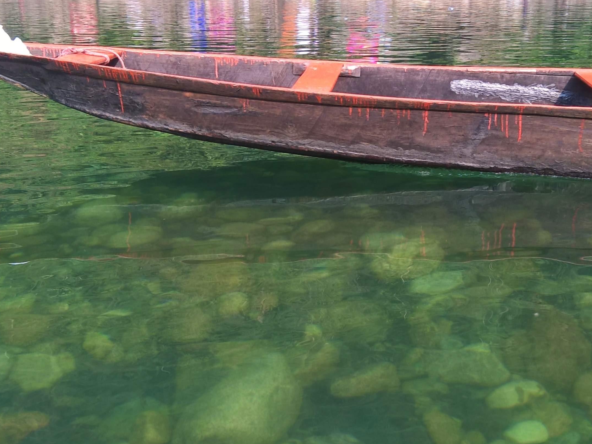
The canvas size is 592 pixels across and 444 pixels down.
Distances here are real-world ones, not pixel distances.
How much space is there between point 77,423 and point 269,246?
1980mm

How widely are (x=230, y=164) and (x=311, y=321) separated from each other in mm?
3162

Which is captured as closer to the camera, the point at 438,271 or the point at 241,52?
the point at 438,271

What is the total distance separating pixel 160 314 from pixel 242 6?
79.8 feet

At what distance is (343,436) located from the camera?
2.89 metres

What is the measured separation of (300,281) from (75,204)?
216 centimetres

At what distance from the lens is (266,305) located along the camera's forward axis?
12.9 feet

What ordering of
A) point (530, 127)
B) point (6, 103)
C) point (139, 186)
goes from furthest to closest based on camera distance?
point (6, 103) > point (139, 186) > point (530, 127)

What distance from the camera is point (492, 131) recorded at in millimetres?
5188

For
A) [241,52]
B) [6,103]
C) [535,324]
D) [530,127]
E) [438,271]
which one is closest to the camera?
[535,324]

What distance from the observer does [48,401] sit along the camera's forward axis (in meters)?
3.13

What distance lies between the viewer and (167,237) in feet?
16.2

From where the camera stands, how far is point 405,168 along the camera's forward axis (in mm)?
6462

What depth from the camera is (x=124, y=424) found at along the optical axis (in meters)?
2.99

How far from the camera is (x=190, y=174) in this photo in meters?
6.39

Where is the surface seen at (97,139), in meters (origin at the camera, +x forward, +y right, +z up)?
(7.78, -1.99, 0.83)

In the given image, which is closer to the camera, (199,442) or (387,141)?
(199,442)

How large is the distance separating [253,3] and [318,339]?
25781 mm

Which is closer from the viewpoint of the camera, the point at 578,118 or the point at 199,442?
the point at 199,442

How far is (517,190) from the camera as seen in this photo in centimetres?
586

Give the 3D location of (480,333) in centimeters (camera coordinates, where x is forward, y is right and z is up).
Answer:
(360, 87, -53)

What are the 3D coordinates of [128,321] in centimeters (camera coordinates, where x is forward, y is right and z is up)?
(377, -82, -48)

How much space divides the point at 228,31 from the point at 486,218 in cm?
1373
